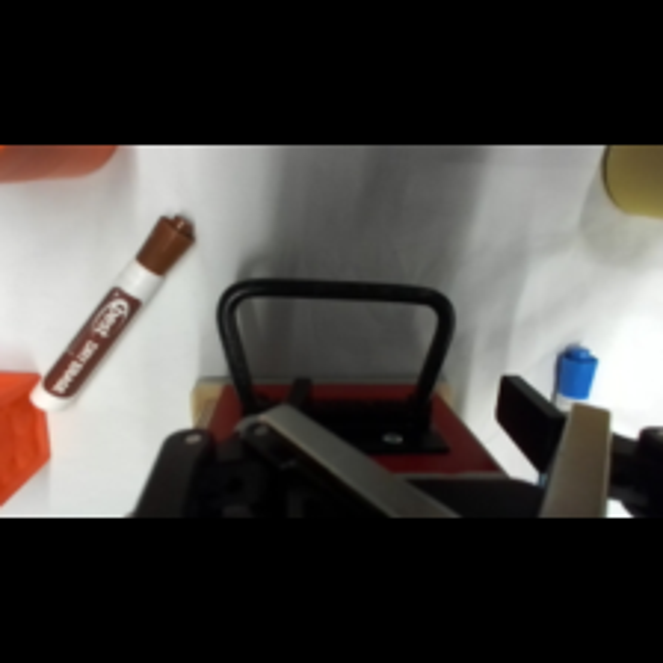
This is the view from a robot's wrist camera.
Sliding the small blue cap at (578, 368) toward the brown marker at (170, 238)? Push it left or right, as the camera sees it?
left
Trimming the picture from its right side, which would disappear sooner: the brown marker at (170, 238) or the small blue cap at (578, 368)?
the small blue cap
